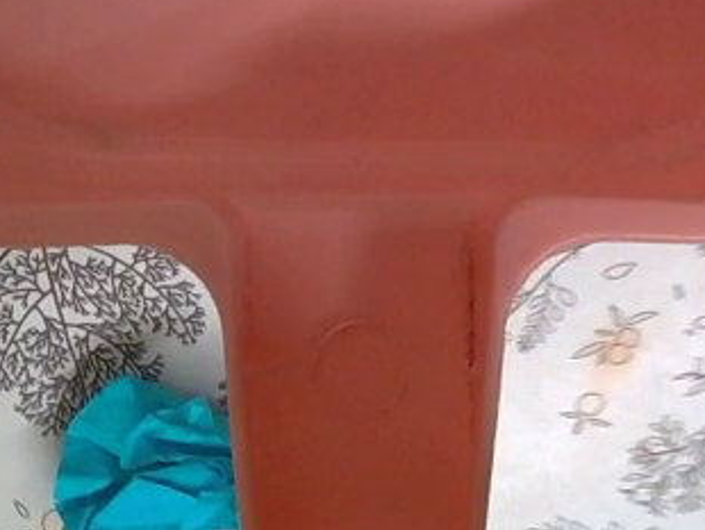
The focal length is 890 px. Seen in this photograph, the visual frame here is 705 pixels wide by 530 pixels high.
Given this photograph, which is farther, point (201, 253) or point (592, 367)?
point (592, 367)

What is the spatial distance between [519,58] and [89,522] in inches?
4.93

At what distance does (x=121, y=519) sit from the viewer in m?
0.175

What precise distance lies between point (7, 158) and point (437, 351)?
0.194 ft

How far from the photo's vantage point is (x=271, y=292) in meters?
0.076

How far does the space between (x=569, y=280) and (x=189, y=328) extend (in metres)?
0.081

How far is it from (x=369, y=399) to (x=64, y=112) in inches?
2.37

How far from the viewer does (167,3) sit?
0.363ft

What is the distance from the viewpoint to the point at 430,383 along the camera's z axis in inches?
3.00

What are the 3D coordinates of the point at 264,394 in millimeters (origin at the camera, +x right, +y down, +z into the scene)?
(-8, 11, 77)

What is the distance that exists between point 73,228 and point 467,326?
3.4 centimetres

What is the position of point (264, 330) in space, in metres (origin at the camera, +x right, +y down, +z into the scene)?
(-0.008, 0.006, 0.076)

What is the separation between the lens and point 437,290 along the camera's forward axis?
7.5 cm

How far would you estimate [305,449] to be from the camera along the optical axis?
7.7cm

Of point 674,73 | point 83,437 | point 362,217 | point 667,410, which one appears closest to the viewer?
point 362,217

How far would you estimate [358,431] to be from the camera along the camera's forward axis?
0.252ft

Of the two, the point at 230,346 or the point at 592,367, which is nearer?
the point at 230,346

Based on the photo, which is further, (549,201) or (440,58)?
(440,58)

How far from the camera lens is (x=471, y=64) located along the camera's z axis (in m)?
0.110

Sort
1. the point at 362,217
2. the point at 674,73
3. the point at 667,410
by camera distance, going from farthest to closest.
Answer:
the point at 667,410 → the point at 674,73 → the point at 362,217

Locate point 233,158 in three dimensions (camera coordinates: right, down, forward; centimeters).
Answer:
(-1.5, -1.3, 11.0)

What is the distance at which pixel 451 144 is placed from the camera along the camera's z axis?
0.364 ft
